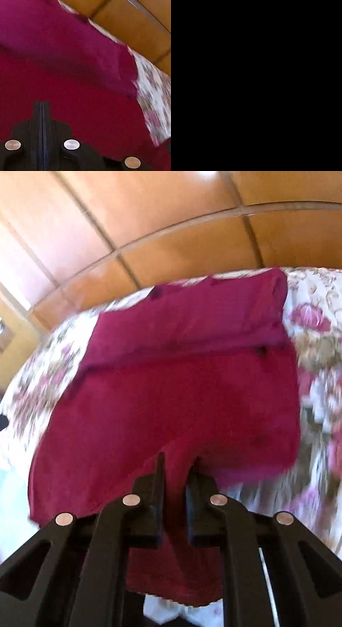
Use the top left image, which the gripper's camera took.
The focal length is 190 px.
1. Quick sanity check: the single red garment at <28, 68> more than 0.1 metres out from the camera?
Yes
